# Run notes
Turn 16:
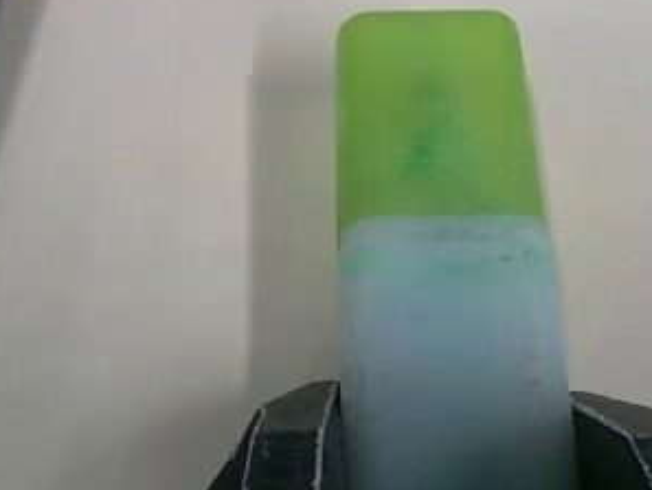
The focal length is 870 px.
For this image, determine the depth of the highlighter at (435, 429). That's 3.2 inches.
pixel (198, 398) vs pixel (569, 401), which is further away It's pixel (198, 398).
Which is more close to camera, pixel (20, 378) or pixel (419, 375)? Pixel (419, 375) is closer to the camera.
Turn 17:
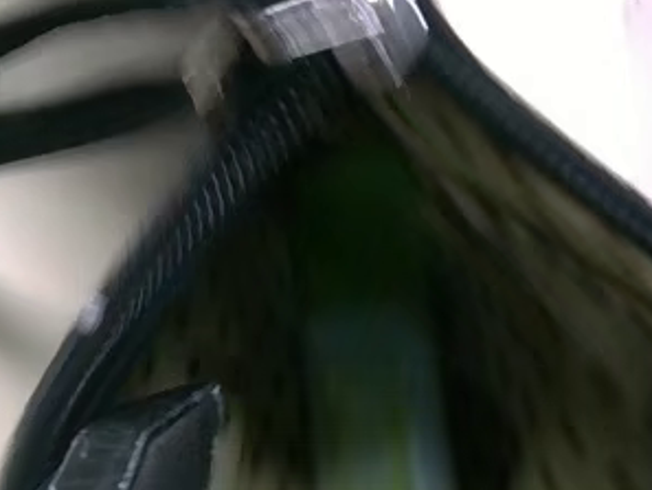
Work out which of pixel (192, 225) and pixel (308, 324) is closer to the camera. It's pixel (192, 225).
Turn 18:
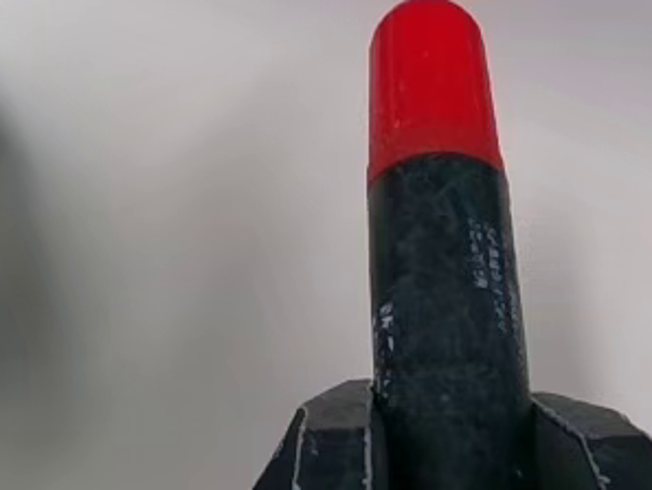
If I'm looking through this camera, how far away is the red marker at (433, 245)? Close to 3.8 inches.
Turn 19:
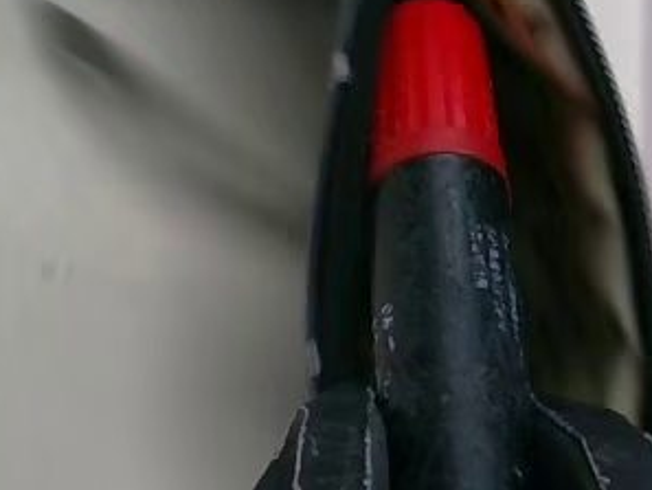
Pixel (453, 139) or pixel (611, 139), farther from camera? Pixel (611, 139), I'd say.
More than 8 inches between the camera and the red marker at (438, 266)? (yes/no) No.
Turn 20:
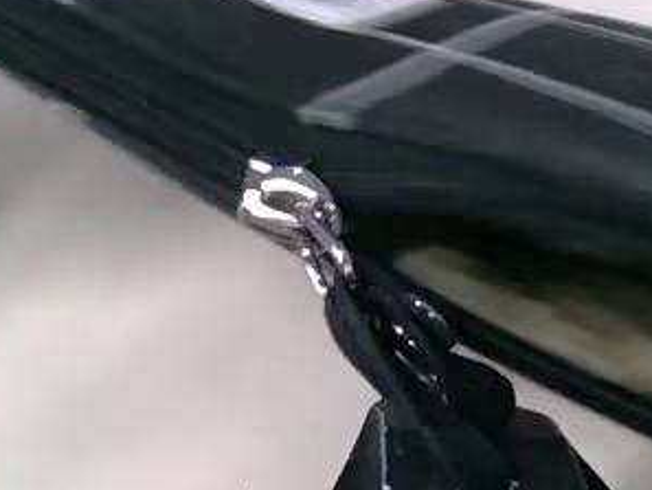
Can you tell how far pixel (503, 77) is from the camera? Somewhere near 4.5 inches.
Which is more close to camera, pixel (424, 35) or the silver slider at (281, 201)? The closer one is the silver slider at (281, 201).
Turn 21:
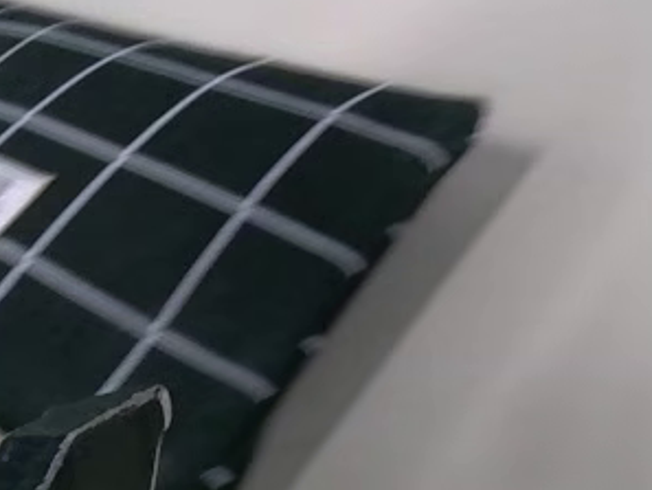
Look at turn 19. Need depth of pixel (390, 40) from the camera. About 4.9 inches from the camera.
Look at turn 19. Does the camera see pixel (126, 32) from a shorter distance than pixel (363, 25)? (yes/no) No.
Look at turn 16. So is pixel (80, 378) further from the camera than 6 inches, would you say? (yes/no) No.
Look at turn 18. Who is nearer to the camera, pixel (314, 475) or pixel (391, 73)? Pixel (314, 475), I think.
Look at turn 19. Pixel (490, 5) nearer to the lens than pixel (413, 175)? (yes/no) No.
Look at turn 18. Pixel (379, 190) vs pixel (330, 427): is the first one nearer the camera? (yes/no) No.
